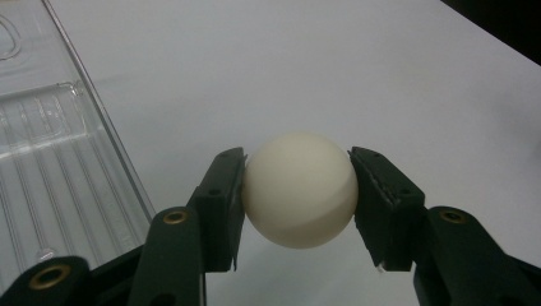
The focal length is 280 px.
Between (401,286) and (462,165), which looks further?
(462,165)

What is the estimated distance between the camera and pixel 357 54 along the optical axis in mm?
326

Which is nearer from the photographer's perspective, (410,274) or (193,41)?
(410,274)

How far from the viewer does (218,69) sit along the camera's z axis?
256 mm

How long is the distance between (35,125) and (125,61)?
0.280ft

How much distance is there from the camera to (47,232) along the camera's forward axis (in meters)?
0.152

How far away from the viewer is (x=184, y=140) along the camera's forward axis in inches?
8.09

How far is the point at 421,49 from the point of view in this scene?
36.9 centimetres

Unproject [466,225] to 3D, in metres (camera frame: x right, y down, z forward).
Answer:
(0.046, 0.017, 0.064)

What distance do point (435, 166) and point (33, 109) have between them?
1.063 feet

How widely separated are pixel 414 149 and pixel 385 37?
0.183 metres

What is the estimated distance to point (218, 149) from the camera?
20.8 centimetres

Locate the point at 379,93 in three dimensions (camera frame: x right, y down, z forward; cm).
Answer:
(11.5, -6.3, 29.3)

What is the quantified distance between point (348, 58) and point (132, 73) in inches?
8.93

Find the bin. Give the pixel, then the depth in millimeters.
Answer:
(50,158), 174 millimeters

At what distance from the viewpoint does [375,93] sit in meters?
0.291

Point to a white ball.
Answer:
(300, 189)

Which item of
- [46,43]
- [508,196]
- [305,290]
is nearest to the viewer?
[305,290]

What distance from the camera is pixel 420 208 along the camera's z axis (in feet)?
0.226
